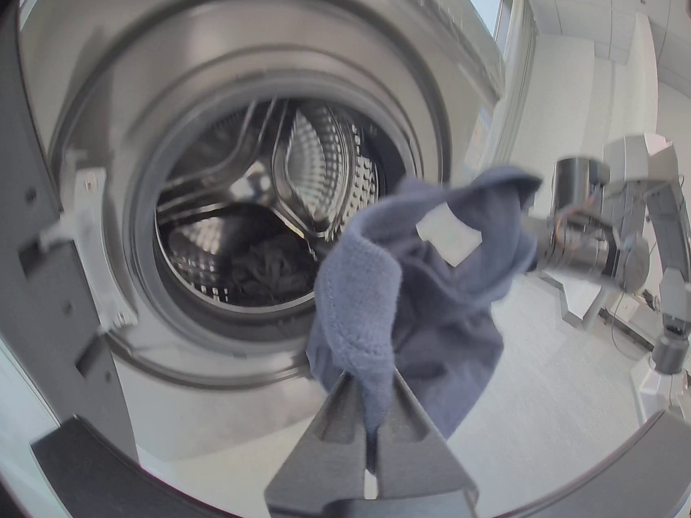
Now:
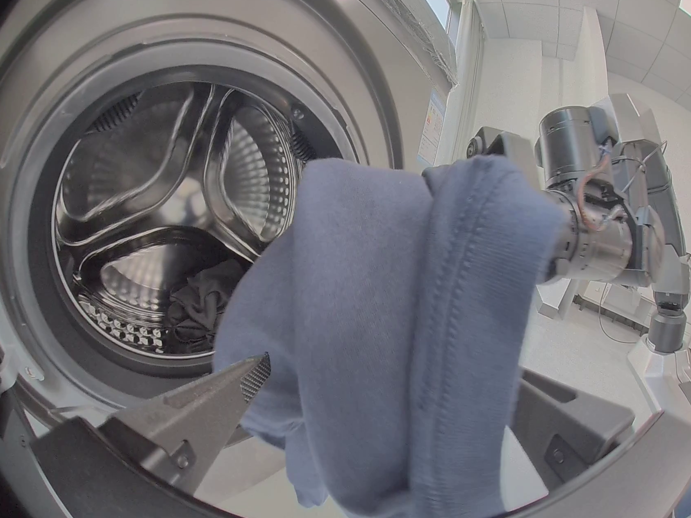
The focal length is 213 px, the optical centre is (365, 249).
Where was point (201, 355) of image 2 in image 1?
[267, 311]
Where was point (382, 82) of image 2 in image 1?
[439, 103]
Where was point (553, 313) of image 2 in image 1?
[576, 322]
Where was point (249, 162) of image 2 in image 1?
[306, 147]
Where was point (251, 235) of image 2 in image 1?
[306, 214]
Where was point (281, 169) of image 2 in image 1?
[336, 156]
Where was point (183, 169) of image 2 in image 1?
[253, 154]
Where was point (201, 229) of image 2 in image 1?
[264, 206]
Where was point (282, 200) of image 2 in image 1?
[334, 185]
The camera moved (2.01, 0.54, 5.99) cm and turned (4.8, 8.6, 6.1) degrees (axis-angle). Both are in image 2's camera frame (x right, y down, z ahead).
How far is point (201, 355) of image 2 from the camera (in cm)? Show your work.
Same point in image 1: (267, 311)
Lens distortion: too large to triangulate
Depth by eye ≈ 20.4 cm
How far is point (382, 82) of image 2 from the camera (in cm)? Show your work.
Same point in image 1: (439, 103)
Lens distortion: too large to triangulate
Depth by eye ≈ 18.2 cm
